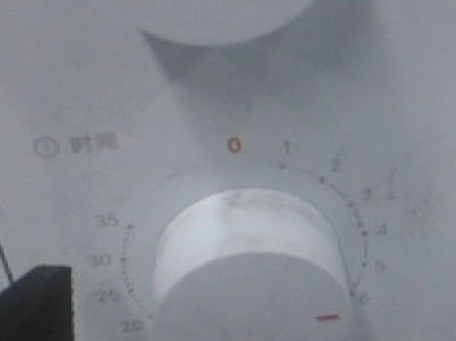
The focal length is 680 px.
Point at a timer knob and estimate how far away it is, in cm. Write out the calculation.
Location: (251, 295)
Edge pixels: (154, 289), (347, 289)
Span in the image = 347 - 154 = 193 px
Actual span ≈ 3.4 cm
Depth = focal length × actual span / span in the image = 680 × 3.4 / 193 = 12.0 cm
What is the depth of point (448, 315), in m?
0.152
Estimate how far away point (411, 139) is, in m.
0.125
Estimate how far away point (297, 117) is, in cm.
12.1
